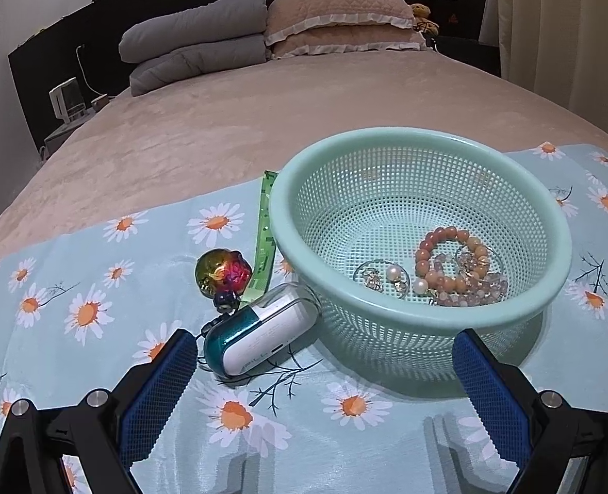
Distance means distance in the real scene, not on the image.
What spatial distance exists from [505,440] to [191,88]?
110.4 centimetres

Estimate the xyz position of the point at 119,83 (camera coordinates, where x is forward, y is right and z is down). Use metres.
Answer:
(1.372, -1.035, -0.894)

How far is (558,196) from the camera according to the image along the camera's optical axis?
283 millimetres

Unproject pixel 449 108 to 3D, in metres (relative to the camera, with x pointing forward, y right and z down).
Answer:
(0.514, 0.272, -0.263)

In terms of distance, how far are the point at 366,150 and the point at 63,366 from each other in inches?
12.92

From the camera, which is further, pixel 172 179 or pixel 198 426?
pixel 172 179

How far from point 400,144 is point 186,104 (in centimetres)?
66.0

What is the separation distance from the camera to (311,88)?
669 millimetres

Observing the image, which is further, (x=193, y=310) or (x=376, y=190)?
(x=376, y=190)

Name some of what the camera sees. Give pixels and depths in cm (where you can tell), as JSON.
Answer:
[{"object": "beige bed", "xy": [273, 114], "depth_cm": 54.7}, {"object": "white appliance", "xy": [66, 101], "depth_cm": 115.5}, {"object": "orange bead bracelet", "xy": [448, 263]}, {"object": "small plush toy", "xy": [425, 18], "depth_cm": 131.0}, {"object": "mint green mesh basket", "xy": [551, 237]}, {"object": "green strap", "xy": [265, 227]}]

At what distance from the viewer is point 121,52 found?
0.975 meters

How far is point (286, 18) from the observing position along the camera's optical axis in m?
1.068

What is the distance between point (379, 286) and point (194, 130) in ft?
1.563

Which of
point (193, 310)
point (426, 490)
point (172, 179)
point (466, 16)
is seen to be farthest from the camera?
point (466, 16)

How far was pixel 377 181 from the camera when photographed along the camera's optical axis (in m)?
0.290

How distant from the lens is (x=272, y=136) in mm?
457

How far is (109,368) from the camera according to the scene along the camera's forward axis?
0.646 ft

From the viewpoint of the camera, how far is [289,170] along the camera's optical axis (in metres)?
0.221
